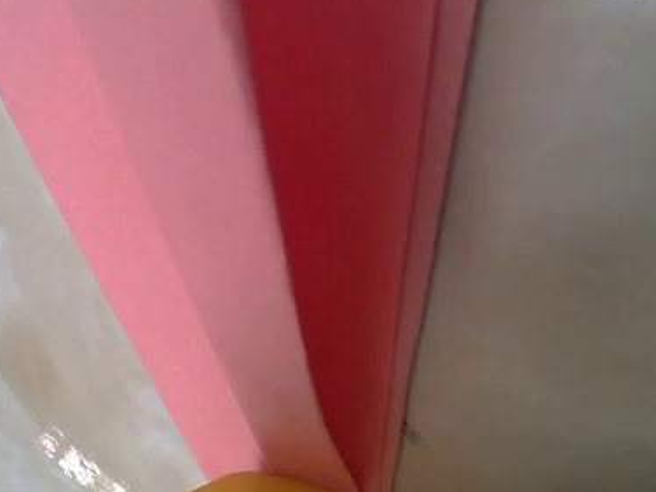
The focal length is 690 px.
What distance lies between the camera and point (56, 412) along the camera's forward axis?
121 millimetres

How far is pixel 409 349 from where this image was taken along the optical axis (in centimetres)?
6.8

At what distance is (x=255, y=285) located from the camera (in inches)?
2.97

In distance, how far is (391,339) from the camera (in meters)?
0.069

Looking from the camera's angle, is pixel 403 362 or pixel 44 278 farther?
pixel 44 278

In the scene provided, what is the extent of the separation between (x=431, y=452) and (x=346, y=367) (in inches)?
0.48

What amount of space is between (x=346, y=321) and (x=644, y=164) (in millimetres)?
31

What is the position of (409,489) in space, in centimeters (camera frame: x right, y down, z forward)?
(0.9, 2.6, 7.5)

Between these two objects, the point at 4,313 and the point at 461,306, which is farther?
the point at 4,313

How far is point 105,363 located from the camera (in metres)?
0.105

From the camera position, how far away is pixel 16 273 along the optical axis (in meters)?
0.114

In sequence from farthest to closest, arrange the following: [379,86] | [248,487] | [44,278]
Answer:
[44,278]
[248,487]
[379,86]

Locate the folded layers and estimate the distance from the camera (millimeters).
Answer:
[164, 136], 77 millimeters

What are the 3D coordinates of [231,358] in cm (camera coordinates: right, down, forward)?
(-1.2, 1.4, 8.2)

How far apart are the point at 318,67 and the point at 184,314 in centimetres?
3.8

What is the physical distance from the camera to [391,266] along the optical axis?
66 mm

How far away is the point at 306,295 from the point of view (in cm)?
7.2

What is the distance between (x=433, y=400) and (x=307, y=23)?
0.038 metres
